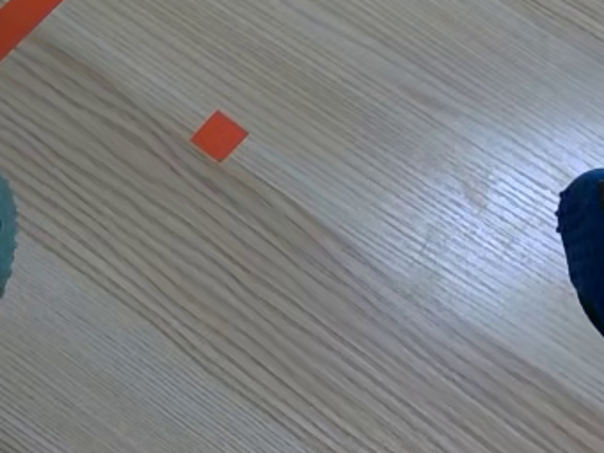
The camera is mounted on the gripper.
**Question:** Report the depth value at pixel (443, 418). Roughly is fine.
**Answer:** 30 cm

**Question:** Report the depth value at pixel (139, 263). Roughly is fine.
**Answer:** 31 cm

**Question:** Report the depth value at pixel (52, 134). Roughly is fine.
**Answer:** 33 cm

